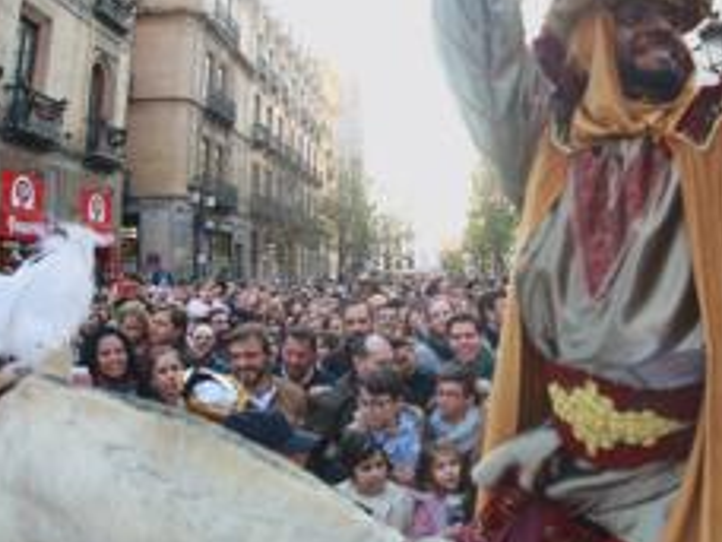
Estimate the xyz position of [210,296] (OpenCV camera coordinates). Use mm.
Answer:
(-2667, 471, 18667)

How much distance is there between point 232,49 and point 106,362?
42.4 m

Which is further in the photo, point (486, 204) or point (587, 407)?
point (486, 204)

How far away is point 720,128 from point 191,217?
133 ft

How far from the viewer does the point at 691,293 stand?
6.39 ft

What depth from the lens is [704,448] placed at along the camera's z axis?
5.90 feet

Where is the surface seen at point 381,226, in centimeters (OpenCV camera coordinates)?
(202, -359, 7725)

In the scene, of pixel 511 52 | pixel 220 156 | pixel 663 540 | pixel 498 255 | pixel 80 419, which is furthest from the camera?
pixel 498 255

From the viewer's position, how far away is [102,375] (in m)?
7.63

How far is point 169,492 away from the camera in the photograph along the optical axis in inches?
95.5

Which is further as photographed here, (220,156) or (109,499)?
(220,156)

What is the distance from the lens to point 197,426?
8.13 ft

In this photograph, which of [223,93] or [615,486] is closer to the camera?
[615,486]

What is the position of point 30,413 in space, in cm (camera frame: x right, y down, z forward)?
(-87, 39, 281)

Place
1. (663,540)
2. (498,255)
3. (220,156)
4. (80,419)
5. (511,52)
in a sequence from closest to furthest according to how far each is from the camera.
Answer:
(663,540), (511,52), (80,419), (220,156), (498,255)

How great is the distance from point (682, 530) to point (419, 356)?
812cm

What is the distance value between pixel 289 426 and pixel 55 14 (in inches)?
1081

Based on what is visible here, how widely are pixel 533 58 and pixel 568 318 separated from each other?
0.67 meters

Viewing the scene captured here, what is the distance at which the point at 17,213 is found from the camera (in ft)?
55.5

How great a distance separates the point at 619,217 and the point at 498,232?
2372 inches

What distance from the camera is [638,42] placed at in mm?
2192

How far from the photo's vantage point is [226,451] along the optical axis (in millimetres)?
2401

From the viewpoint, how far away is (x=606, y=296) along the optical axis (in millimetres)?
2008
